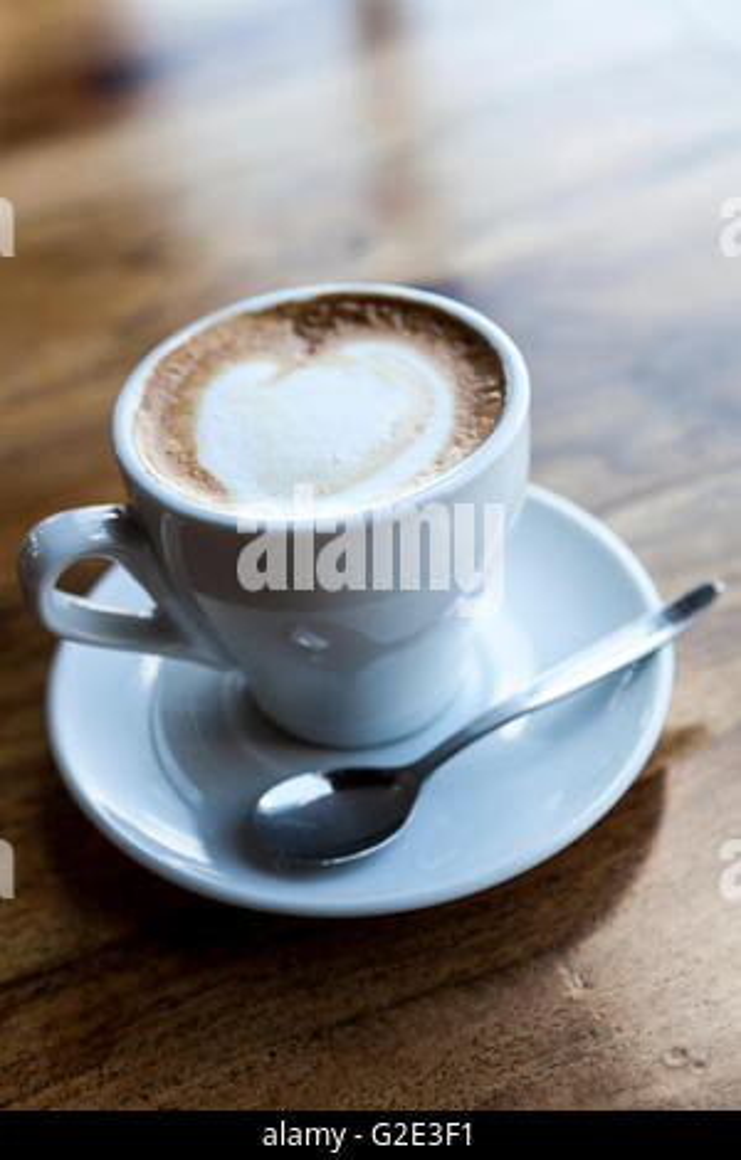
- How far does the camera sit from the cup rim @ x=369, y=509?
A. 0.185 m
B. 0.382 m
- B. 0.382 m
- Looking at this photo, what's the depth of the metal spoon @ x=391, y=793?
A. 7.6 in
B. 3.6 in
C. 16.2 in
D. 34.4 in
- C. 16.2 in
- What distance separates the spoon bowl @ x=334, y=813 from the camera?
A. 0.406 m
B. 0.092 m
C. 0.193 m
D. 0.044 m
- A. 0.406 m
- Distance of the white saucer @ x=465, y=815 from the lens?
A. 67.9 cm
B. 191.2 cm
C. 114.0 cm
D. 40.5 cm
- D. 40.5 cm
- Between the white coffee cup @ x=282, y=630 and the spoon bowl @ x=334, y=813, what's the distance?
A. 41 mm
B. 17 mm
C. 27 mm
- A. 41 mm
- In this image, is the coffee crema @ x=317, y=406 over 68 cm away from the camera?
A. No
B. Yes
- A. No
